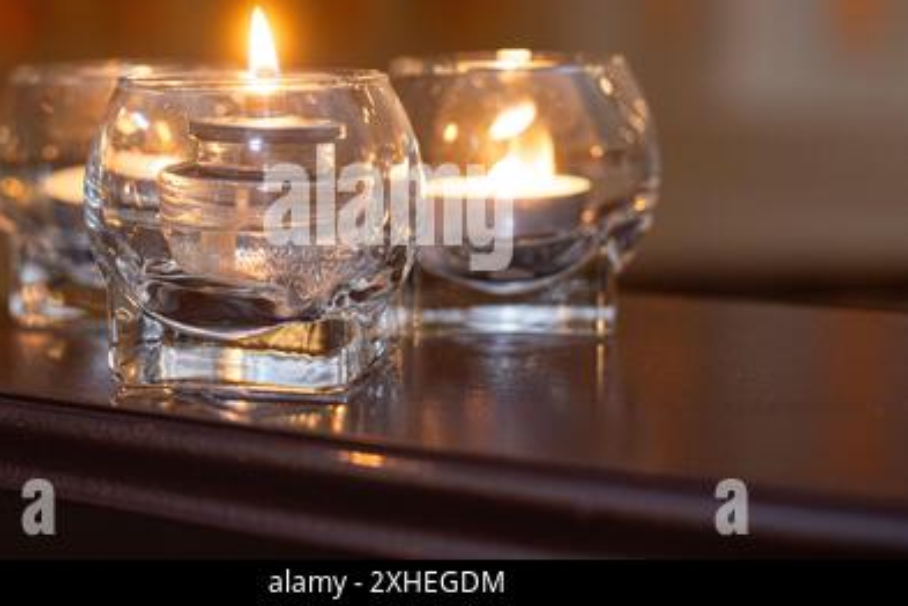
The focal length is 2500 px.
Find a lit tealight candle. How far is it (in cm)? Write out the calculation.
Position in the image: (516, 183)
Edges: (428, 183), (590, 181)
Size in the image = sqrt((590 - 428)^2 + (183 - 181)^2) = 162 px
True size: about 3.6 cm
Depth = focal length * true size / size in the image = 2500 * 3.6 / 162 = 55.6 cm
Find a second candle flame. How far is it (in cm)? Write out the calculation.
Position in the image: (262, 47)
Edges: (257, 8), (264, 75)
Size in the image = sqrt((264 - 257)^2 + (75 - 8)^2) = 67 px
True size: about 1.4 cm
Depth = focal length * true size / size in the image = 2500 * 1.4 / 67 = 52.2 cm
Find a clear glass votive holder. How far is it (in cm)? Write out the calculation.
Position in the image: (252, 230)
Edges: (190, 389), (315, 72)
Size in the image = sqrt((315 - 190)^2 + (389 - 72)^2) = 341 px
True size: about 6.7 cm
Depth = focal length * true size / size in the image = 2500 * 6.7 / 341 = 49.1 cm
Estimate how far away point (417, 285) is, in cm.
55.9
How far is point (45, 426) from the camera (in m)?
0.479
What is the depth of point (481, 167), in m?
0.564
